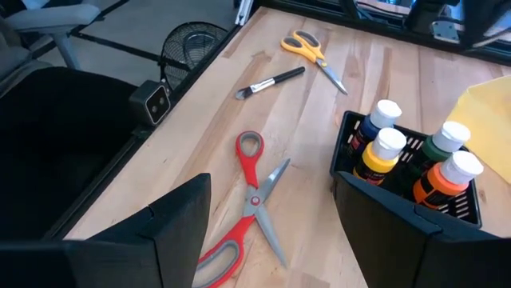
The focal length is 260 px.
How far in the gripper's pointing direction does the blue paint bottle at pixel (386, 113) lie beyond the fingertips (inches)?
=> Close to 6.9 in.
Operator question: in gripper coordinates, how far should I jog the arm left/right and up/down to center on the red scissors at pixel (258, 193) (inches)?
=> Shift 0.2 in left and 4.4 in down.
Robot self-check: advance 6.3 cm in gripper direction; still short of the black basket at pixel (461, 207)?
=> Yes
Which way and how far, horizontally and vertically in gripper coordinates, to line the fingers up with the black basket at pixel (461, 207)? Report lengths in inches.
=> It's 8.5 in right and 4.3 in down.
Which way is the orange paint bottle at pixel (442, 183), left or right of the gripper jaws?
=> Confirmed: right.
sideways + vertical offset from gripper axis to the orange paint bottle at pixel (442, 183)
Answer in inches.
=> It's 7.0 in right and 2.8 in down.
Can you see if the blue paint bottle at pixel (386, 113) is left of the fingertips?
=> No
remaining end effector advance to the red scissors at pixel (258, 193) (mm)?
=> 177 mm in the pointing direction.
